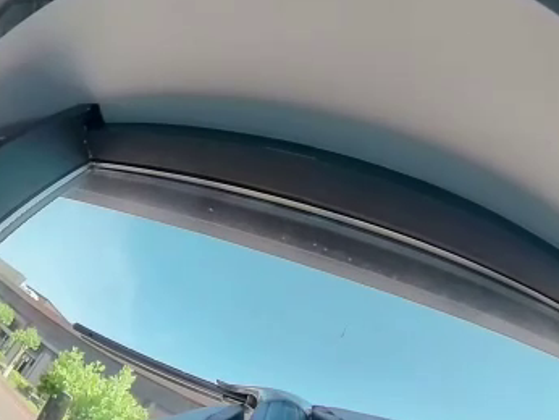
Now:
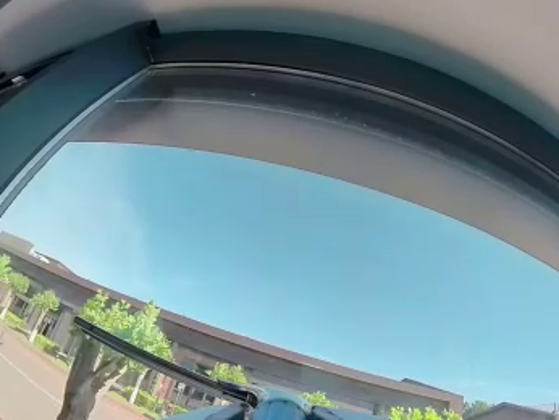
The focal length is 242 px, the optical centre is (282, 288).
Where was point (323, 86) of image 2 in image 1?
[299, 214]
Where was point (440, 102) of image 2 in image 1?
[459, 242]
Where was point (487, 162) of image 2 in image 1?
[507, 307]
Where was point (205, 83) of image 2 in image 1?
[154, 190]
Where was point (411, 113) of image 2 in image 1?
[418, 255]
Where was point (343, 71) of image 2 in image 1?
[327, 196]
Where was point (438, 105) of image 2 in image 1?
[457, 247]
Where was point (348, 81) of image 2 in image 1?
[333, 210]
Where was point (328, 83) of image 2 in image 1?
[306, 210]
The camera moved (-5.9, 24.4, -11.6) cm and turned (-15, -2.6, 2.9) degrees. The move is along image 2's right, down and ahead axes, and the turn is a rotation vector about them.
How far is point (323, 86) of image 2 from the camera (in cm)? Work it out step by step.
In image 1: (299, 214)
Lens distortion: too large to triangulate
Estimated depth ~ 46.1 cm
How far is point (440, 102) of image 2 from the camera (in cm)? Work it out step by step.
In image 1: (459, 242)
Lens distortion: too large to triangulate
Estimated depth ~ 40.7 cm
